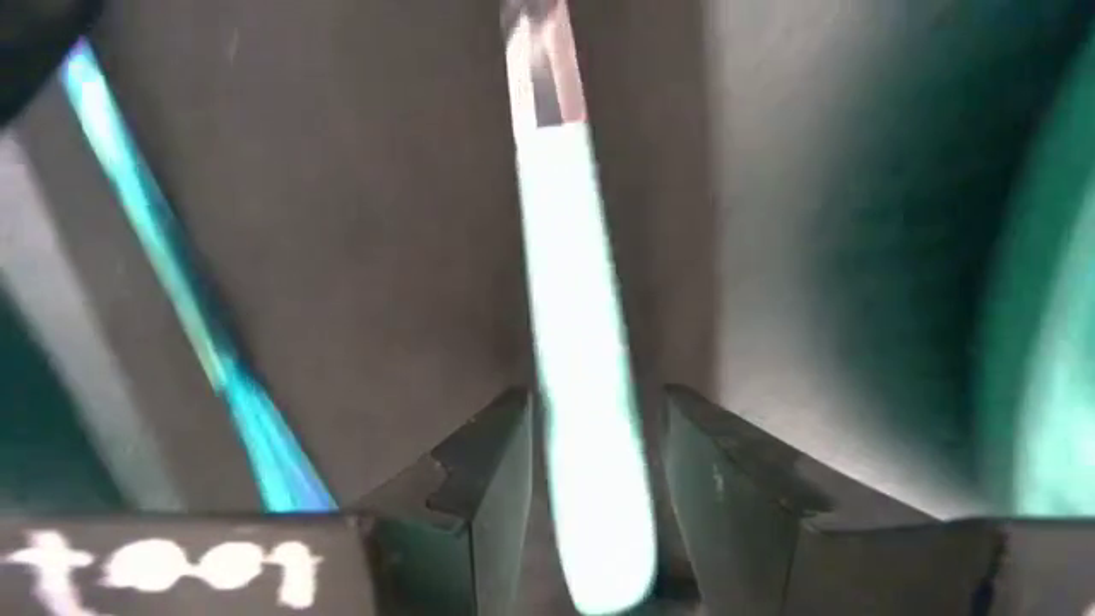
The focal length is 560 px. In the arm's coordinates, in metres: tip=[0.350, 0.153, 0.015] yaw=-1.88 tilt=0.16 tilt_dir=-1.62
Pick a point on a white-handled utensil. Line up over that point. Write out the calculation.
White-handled utensil: at (574, 358)
Where the gripper would land: (594, 393)
Offset right in the picture ≈ -0.004 m
Offset up in the picture ≈ 0.008 m
Picture right, in the arm's axes = (cos(yaw), sin(yaw)) = (cos(-1.88), sin(-1.88)) = (-0.304, -0.953)
Picture up, in the arm's axes = (-sin(yaw), cos(yaw)) = (0.953, -0.304)
Move = offset right · picture right + offset up · picture up = -0.004 · (-0.304, -0.953) + 0.008 · (0.953, -0.304) = (0.009, 0.001) m
New position = tip + move = (0.350, 0.153) + (0.009, 0.001) = (0.359, 0.154) m
Length of the move = √(0.009² + 0.001²) = 0.009 m
Lined up to begin with (within 0.02 m)? 0.009 < 0.02, so yes
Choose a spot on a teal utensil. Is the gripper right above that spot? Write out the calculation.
Teal utensil: at (178, 281)
Where the gripper would land: (594, 393)
Offset right in the picture ≈ -0.081 m
Offset up in the picture ≈ 0.026 m
Picture right, in the arm's axes = (cos(yaw), sin(yaw)) = (cos(-1.88), sin(-1.88)) = (-0.304, -0.953)
Picture up, in the arm's axes = (-sin(yaw), cos(yaw)) = (0.953, -0.304)
Move = offset right · picture right + offset up · picture up = -0.081 · (-0.304, -0.953) + 0.026 · (0.953, -0.304) = (0.049, 0.069) m
New position = tip + move = (0.350, 0.153) + (0.049, 0.069) = (0.399, 0.222) m
Length of the move = √(0.049² + 0.069²) = 0.085 m
Lined up (within 0.02 m)? 0.085 ≥ 0.02, so no
